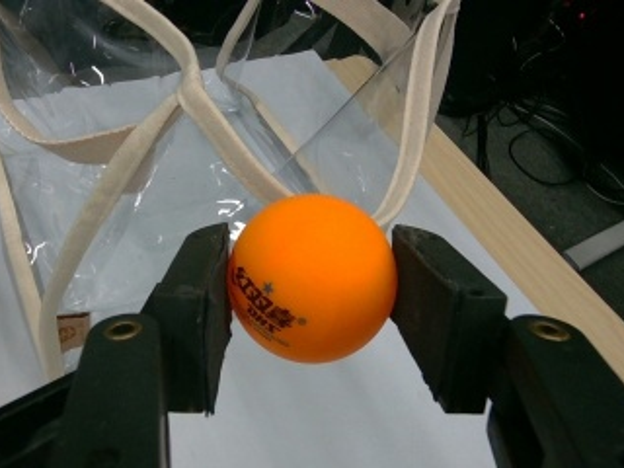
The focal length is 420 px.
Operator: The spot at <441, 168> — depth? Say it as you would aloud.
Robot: forty-eight centimetres
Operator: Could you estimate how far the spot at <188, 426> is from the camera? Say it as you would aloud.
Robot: twenty-five centimetres
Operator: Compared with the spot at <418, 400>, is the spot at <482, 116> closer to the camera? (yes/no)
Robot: no
